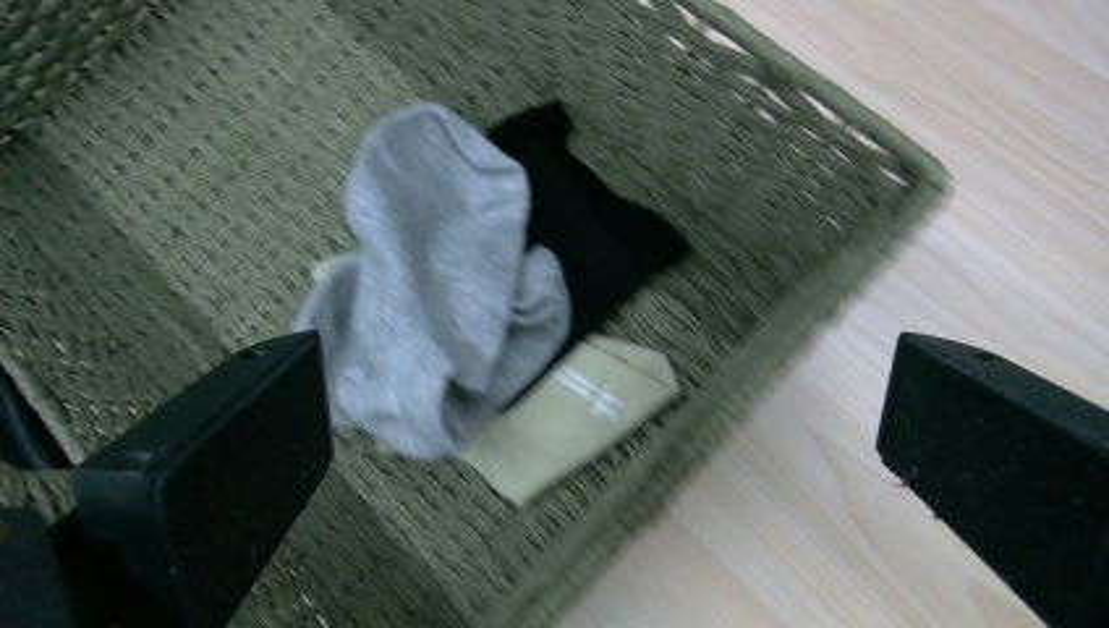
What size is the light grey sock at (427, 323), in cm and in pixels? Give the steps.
Actual size ≈ 12.3 cm
Edge pixels: (377, 437), (502, 155)
Size in pixels = √((502 − 377)² + (437 − 155)²) = 308 px
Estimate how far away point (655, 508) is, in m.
0.147
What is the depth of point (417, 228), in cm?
21.5
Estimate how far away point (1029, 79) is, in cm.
27.1
